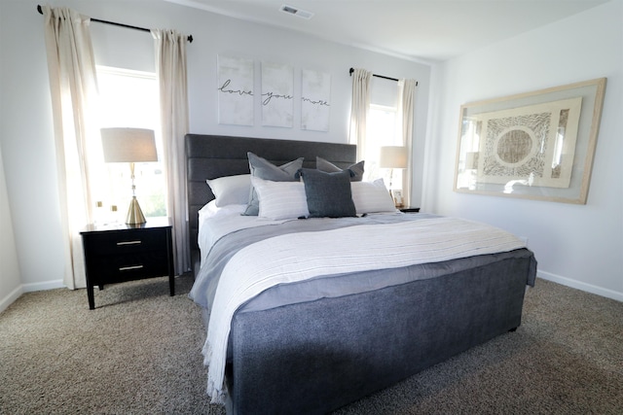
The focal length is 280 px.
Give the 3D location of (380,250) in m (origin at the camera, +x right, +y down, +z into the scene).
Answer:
(0.33, 0.20, 1.31)

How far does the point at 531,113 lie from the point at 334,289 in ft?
10.7

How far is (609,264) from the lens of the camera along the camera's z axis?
8.38ft

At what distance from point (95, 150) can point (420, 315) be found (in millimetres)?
2926

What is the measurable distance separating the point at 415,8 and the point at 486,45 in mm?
1416

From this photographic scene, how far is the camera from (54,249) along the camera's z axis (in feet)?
8.11

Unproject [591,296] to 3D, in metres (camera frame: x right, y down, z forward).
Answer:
(2.62, 0.84, 2.58)

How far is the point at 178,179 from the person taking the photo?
108 inches

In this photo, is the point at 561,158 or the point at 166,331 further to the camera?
the point at 561,158

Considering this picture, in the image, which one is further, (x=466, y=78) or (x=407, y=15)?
(x=466, y=78)

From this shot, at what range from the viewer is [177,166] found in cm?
273

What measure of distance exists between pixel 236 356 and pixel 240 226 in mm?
882

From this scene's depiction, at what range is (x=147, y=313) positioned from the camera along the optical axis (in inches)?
83.0

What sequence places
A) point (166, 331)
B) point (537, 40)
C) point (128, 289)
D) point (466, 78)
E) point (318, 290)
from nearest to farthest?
point (318, 290) → point (166, 331) → point (128, 289) → point (537, 40) → point (466, 78)

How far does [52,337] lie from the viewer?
5.88 feet

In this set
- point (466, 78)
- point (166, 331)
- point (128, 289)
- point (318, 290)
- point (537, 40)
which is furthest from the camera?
point (466, 78)

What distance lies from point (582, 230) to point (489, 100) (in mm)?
1758

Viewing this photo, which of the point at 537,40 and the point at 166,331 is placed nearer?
the point at 166,331

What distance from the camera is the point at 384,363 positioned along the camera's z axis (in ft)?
4.46

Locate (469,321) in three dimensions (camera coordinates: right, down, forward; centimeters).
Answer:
(95, 68, 165)

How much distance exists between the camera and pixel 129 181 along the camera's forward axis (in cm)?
273

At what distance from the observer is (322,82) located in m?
3.31

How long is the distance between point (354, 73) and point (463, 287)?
287 cm
